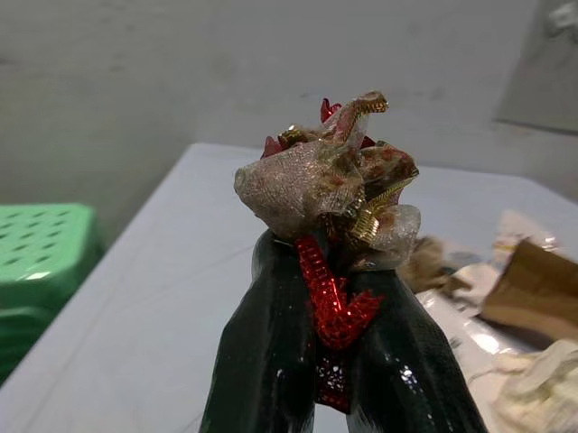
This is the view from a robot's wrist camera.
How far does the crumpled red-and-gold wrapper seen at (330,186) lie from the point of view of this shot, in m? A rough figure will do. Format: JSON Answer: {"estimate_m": 0.07}
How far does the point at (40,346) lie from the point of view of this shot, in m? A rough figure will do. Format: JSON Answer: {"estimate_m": 0.24}
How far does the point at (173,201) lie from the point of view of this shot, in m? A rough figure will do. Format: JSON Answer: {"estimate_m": 0.47}
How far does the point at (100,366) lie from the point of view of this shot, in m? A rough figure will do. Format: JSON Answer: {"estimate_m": 0.23}
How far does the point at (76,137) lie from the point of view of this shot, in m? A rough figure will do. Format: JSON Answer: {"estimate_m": 0.83}
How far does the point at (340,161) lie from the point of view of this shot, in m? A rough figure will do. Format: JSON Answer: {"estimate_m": 0.07}
